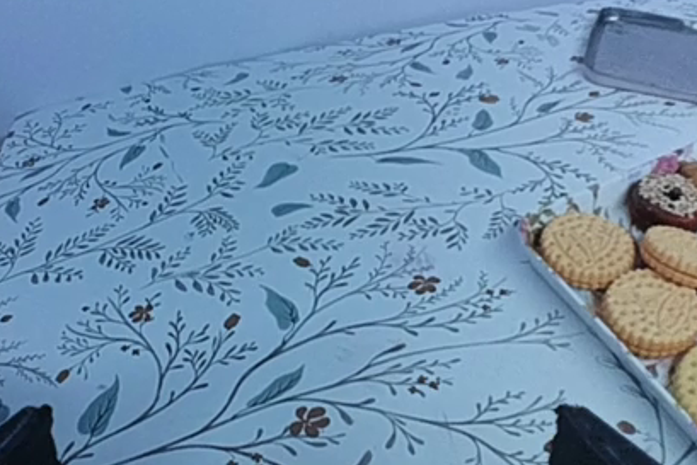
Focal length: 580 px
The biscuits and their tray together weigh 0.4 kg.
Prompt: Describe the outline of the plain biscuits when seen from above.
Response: They are round with a scalloped edge.

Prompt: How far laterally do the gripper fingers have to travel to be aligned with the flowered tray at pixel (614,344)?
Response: right: 5.0 inches

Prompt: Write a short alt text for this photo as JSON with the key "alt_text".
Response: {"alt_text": "A tray of biscuits at the edge of a table with a leafy, floral pattern"}

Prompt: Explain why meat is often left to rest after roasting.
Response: Resting helps the meat hold on to its juices when it is cut.

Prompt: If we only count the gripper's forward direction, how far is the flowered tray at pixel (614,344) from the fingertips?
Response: 3.6 inches

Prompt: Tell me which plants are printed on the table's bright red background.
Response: The background is pale, not red.

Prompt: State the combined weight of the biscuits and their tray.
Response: 0.4 kg

